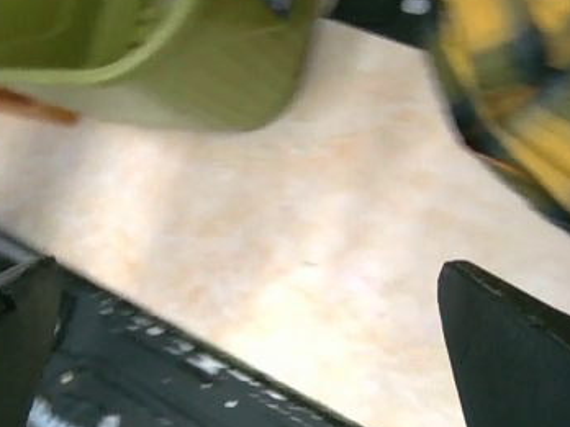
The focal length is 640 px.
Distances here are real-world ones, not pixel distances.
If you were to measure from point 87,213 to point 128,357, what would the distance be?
0.151 meters

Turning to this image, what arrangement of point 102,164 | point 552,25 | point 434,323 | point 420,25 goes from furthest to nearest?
point 102,164
point 420,25
point 434,323
point 552,25

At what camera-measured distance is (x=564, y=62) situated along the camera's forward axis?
0.381 m

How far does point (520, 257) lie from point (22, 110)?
498 mm

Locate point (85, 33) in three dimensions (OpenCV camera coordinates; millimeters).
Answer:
(-195, -176, 615)

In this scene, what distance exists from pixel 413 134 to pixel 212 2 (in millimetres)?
173

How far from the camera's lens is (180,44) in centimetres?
37.7

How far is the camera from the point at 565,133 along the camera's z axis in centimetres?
38.6

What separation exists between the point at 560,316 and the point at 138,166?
51.6 cm

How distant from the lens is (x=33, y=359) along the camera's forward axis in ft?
0.448

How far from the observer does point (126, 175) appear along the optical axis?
1.948 ft

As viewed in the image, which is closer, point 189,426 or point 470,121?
point 470,121

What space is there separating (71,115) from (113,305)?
20.6 centimetres

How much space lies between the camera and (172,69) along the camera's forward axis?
39.4cm

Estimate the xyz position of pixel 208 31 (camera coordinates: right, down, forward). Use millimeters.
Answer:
(-47, -111, 388)

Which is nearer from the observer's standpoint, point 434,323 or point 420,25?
point 434,323

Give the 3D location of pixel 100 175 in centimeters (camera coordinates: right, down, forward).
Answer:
(-17.8, -3.6, 61.2)

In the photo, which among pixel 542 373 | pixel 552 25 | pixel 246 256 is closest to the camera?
pixel 542 373

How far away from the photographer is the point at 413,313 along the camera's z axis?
1.410 ft

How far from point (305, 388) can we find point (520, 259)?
0.560 feet

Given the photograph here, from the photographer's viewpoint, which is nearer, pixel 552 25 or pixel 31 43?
pixel 552 25

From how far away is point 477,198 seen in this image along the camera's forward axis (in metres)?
0.425

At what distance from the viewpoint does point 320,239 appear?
477mm
